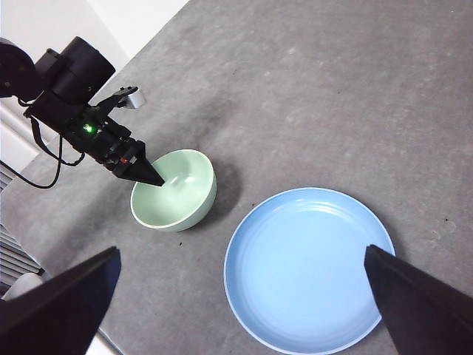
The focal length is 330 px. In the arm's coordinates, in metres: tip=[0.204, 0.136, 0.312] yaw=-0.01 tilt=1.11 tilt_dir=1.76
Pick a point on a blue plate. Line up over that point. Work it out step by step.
Blue plate: at (298, 290)
Where the gripper would land: below the image
Offset right in the image: about -0.039 m
Offset up in the image: about 0.094 m
Image right, in the arm's axes = (cos(yaw), sin(yaw)) = (cos(-0.01), sin(-0.01)) = (1.000, -0.010)
Image up, in the arm's axes = (-sin(yaw), cos(yaw)) = (0.010, 1.000)
Move = offset right * image right + offset up * image up = -0.039 * (1.000, -0.010) + 0.094 * (0.010, 1.000) = (-0.038, 0.094) m
Target = tip + move = (0.204, 0.136) + (-0.038, 0.094) = (0.166, 0.230) m
Distance to move = sqrt((-0.038)^2 + 0.094^2) = 0.101 m
Lined up to begin with (within 0.02 m)? 0.101 >= 0.02, so no
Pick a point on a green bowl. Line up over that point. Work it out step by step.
Green bowl: at (171, 207)
Where the gripper would land: below the image
Offset right in the image: about -0.218 m
Offset up in the image: about 0.240 m
Image right, in the arm's axes = (cos(yaw), sin(yaw)) = (cos(-0.01), sin(-0.01)) = (1.000, -0.010)
Image up, in the arm's axes = (-sin(yaw), cos(yaw)) = (0.010, 1.000)
Move = offset right * image right + offset up * image up = -0.218 * (1.000, -0.010) + 0.240 * (0.010, 1.000) = (-0.216, 0.242) m
Target = tip + move = (0.204, 0.136) + (-0.216, 0.242) = (-0.012, 0.378) m
Distance to move = sqrt((-0.216)^2 + 0.242^2) = 0.324 m
Lined up to begin with (within 0.02 m)? 0.324 >= 0.02, so no
